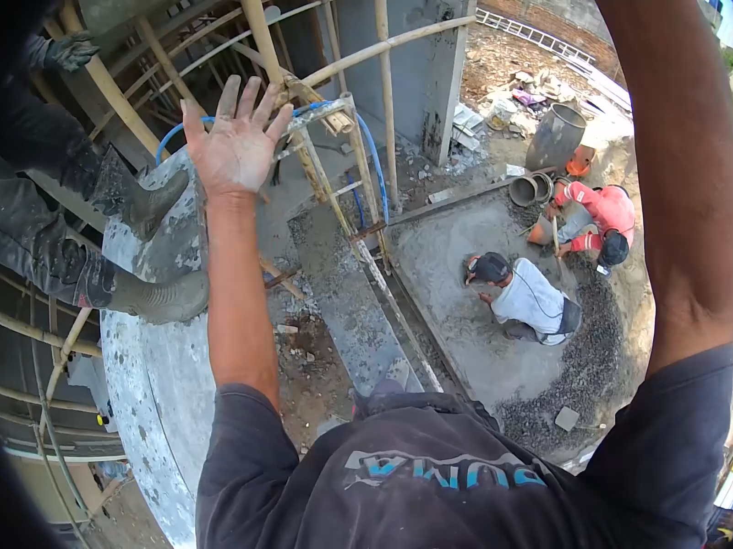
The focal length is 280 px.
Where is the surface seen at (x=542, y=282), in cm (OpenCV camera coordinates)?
(101.7, 5.0, 141.1)

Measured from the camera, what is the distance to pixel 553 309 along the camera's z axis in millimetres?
1354

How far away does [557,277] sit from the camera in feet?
6.368

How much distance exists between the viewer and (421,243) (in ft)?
7.689

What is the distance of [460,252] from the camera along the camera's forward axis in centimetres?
228.9

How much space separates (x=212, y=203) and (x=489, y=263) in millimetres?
1387

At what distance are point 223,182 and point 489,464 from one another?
395 millimetres

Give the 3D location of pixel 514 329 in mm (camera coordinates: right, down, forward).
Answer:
(1022, 393, 1750)

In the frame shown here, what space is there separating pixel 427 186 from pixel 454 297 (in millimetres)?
1269

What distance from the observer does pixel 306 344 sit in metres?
2.400

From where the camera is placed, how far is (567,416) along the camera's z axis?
62.14 inches

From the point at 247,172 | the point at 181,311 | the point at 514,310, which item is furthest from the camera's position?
the point at 514,310

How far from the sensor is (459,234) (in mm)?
2383

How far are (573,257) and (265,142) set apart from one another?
251.0cm

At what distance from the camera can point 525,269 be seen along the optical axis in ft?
4.646

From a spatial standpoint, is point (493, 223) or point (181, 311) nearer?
point (181, 311)

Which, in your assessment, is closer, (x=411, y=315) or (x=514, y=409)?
(x=514, y=409)

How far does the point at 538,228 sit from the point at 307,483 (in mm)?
2361

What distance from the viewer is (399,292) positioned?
2355 mm

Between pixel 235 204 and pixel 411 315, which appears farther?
pixel 411 315

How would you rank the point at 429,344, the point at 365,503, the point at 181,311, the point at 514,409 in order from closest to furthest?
the point at 365,503
the point at 181,311
the point at 514,409
the point at 429,344

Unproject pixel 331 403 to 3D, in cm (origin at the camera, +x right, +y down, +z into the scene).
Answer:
(-31.6, 109.8, 222.0)

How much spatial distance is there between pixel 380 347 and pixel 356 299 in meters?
0.288
